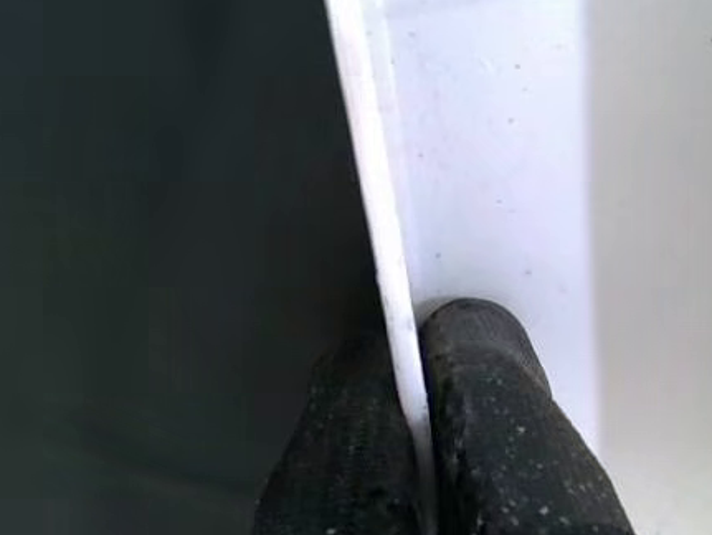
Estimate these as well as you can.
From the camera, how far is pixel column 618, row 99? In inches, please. Roughly 4.9in.
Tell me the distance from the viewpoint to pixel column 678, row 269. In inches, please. Roughly 5.2in.
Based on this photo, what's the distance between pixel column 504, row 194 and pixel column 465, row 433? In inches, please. Roughly 2.7in.
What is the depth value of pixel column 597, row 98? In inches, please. Roughly 4.9in.
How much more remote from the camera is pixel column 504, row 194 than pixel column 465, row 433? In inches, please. Roughly 2.4in.
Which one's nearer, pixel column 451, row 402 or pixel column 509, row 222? Pixel column 451, row 402.
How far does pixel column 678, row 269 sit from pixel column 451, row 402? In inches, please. Roughly 3.3in.
